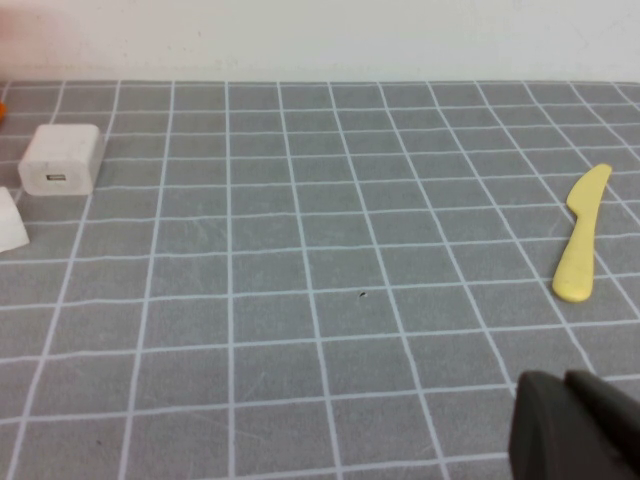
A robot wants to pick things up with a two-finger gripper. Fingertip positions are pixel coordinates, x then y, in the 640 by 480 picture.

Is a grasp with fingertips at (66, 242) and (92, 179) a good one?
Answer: No

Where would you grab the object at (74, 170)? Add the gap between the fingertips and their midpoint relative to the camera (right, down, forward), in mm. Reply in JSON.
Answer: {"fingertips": [[4, 168], [128, 164]], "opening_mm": 86, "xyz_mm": [-186, -64, 453]}

